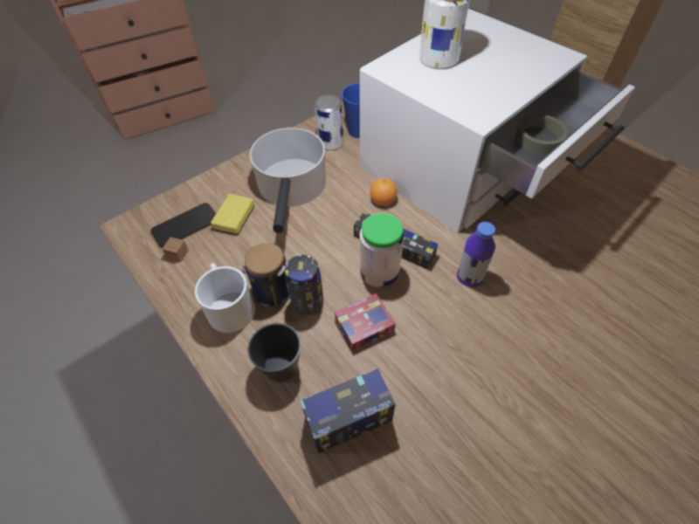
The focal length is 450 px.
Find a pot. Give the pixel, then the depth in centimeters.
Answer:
(288,160), 115.1 centimeters

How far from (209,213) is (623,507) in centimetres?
94.5

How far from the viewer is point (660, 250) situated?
3.169 feet

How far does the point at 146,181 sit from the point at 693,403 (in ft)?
7.788

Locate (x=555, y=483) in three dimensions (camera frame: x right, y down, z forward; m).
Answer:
(0.317, 0.342, 0.701)

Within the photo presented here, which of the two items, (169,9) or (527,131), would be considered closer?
(527,131)

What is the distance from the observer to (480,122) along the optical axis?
81.6cm

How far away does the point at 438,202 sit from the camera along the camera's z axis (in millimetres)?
989

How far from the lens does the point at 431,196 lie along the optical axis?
0.996 meters

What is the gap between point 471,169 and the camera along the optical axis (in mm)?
861

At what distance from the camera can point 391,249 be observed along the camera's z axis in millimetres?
824

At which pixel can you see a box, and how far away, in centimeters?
(364,321), 84.3 centimeters

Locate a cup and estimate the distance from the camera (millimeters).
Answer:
(275, 351), 836 millimeters

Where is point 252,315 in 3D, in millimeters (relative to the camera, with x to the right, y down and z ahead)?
(-187, 104, 882)

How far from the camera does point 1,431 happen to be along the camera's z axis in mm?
1606

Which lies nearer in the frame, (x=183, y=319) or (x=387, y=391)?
(x=387, y=391)

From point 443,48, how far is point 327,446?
758 mm

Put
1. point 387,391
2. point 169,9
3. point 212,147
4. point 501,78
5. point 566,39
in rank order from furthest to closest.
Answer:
point 212,147 → point 169,9 → point 566,39 → point 501,78 → point 387,391

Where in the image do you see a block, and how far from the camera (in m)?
(176,249), 0.947 m

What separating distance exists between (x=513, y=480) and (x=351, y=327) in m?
0.357

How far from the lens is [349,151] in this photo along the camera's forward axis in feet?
3.850
